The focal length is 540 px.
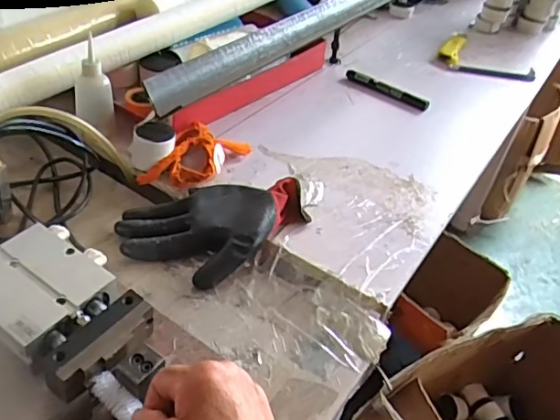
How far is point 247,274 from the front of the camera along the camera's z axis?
562 mm

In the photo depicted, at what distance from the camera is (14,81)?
2.086 ft

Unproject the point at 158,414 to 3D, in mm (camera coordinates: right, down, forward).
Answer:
(-85, 142, 371)

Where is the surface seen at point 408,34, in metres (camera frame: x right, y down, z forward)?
(0.261, -0.360, 1.109)

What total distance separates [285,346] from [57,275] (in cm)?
21.7

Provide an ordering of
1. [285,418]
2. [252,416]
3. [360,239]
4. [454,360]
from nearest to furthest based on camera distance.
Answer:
1. [252,416]
2. [285,418]
3. [360,239]
4. [454,360]

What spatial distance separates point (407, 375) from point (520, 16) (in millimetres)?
805

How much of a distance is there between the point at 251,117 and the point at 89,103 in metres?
0.236

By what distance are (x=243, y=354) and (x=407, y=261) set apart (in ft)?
0.682

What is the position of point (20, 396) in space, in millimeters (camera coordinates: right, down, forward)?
(-214, 154, 431)

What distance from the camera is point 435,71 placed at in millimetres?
974

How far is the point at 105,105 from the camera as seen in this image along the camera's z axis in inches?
26.29

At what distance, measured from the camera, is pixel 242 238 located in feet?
1.821

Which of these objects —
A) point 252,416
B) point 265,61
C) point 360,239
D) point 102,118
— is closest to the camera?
point 252,416

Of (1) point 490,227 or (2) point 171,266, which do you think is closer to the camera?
(2) point 171,266

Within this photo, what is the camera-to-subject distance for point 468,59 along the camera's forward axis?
1.085 m

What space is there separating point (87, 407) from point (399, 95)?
0.668 m

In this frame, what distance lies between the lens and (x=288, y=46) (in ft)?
2.724

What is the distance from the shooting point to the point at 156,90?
62.1 cm

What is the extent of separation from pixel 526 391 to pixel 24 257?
113.4cm

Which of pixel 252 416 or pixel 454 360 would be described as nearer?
pixel 252 416

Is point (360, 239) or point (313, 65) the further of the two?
point (313, 65)

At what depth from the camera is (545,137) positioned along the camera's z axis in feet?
5.625
